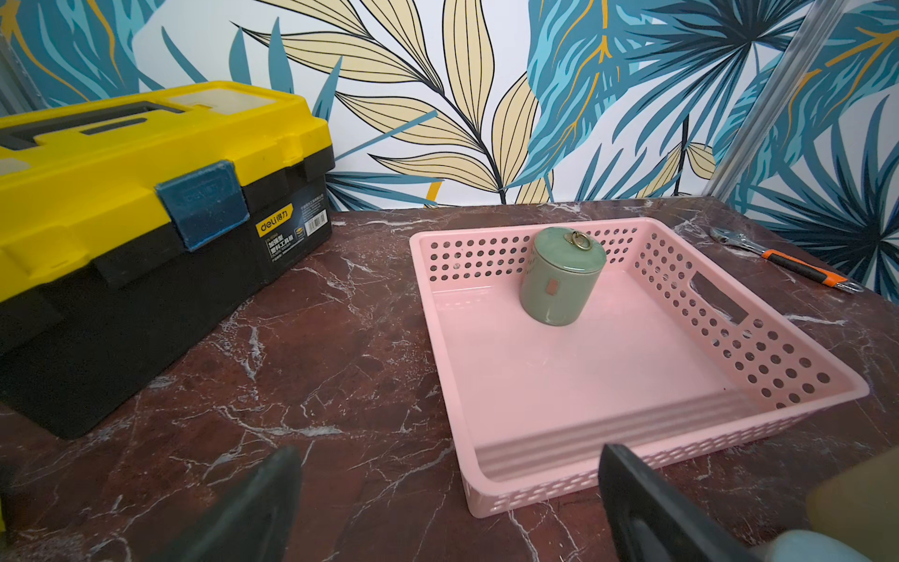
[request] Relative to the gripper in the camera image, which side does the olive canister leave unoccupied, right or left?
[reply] Left.
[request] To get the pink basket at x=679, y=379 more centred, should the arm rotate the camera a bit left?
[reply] No.
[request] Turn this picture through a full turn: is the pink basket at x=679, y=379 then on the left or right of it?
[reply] Right.
